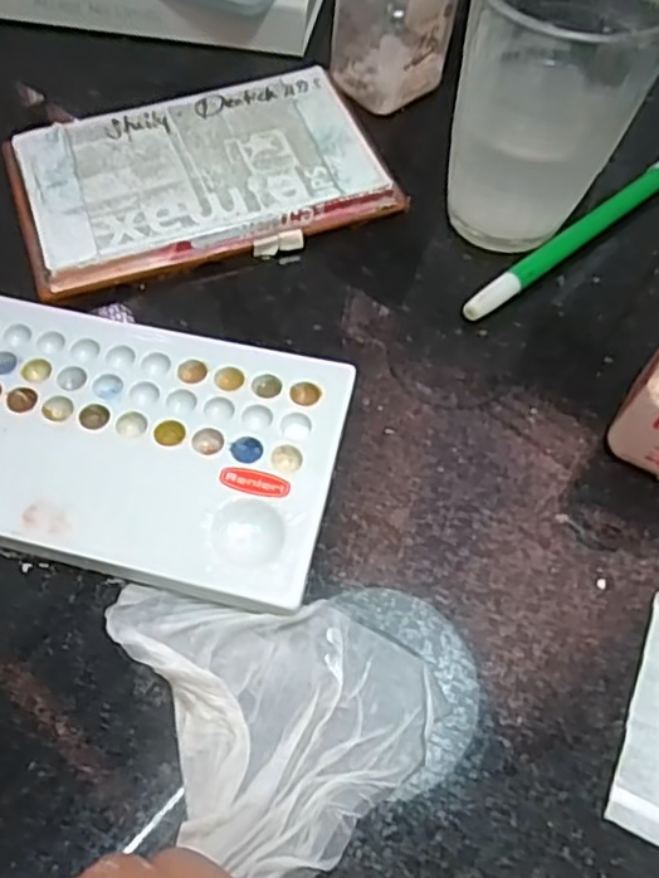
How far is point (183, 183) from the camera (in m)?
0.315
